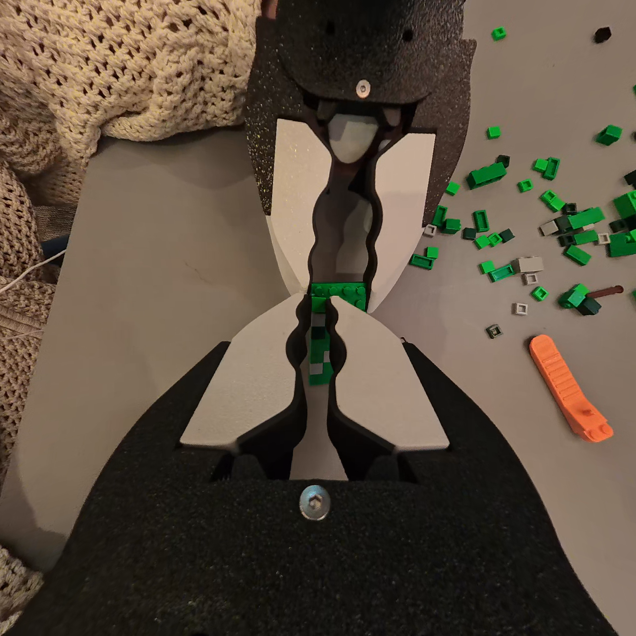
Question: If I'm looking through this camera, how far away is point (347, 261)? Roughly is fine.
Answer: approx. 20 cm

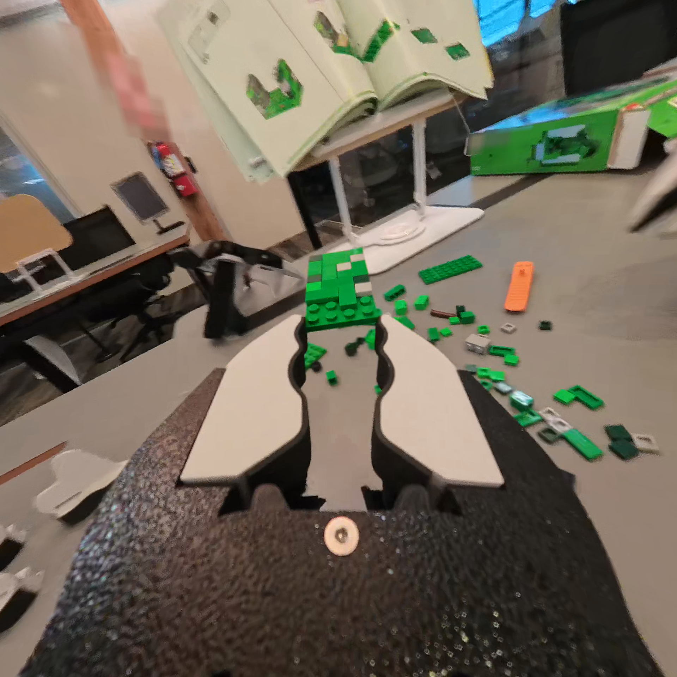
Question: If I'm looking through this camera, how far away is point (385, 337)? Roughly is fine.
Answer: approx. 11 cm

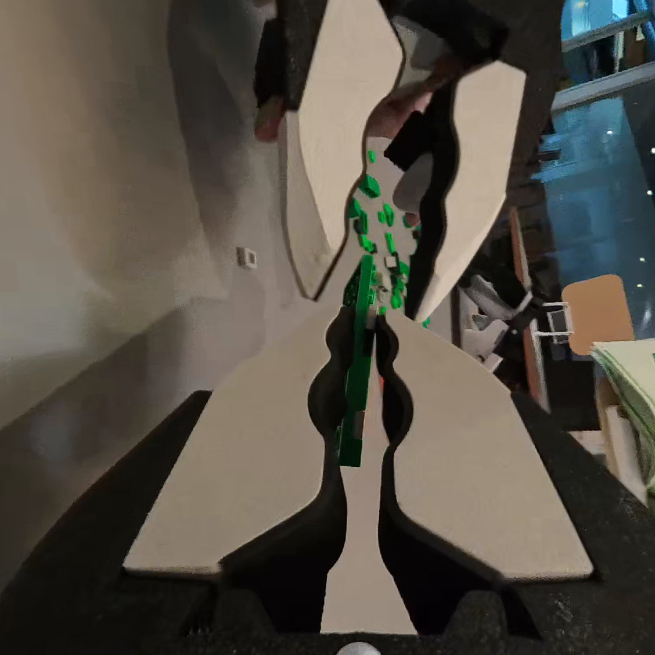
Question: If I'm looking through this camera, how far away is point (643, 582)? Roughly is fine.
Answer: approx. 6 cm

